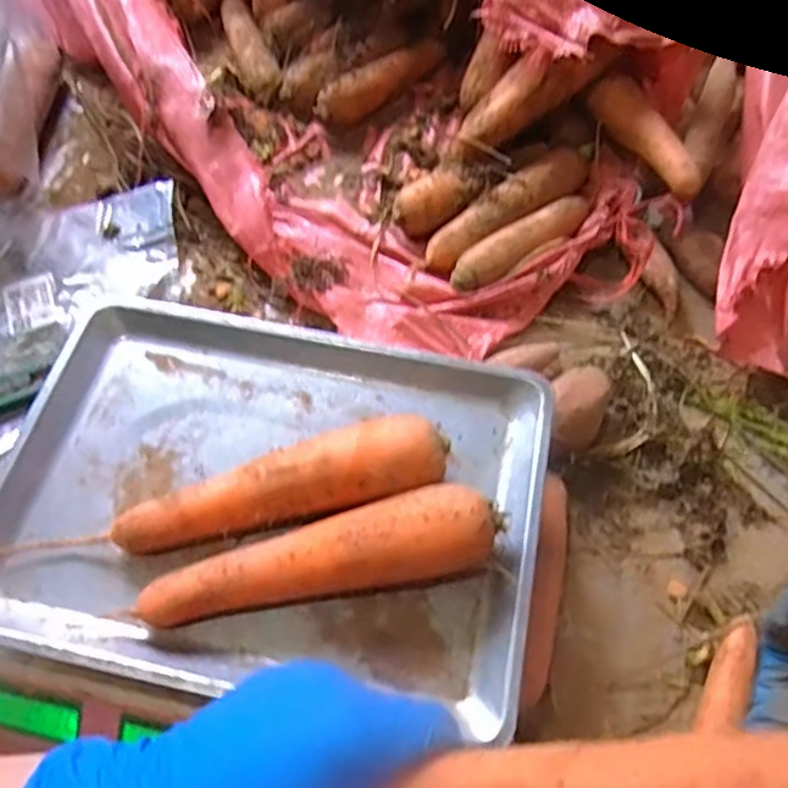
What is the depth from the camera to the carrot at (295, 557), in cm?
42.2
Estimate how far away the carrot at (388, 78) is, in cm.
75.7
